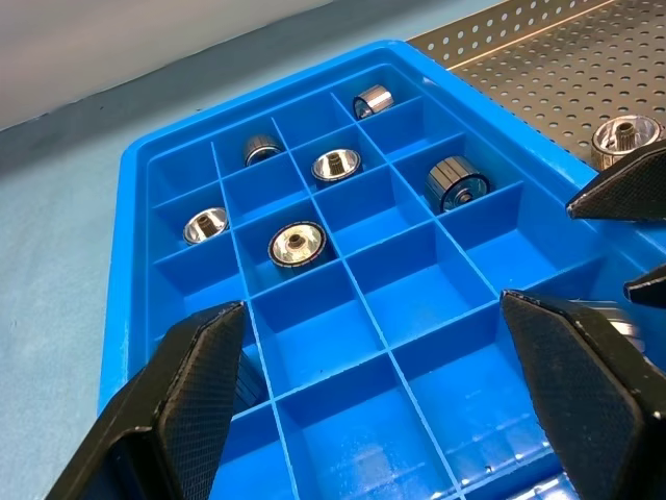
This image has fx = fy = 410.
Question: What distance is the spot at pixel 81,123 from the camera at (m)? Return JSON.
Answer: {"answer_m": 0.465}

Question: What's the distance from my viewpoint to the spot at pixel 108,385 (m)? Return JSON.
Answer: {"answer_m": 0.165}

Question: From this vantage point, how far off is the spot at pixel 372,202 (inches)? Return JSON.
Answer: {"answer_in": 10.1}

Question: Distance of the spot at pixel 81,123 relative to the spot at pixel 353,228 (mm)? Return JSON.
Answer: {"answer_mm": 388}

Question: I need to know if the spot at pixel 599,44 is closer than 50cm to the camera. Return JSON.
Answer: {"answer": true}

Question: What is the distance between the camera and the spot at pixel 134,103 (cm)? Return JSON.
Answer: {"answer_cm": 46.4}

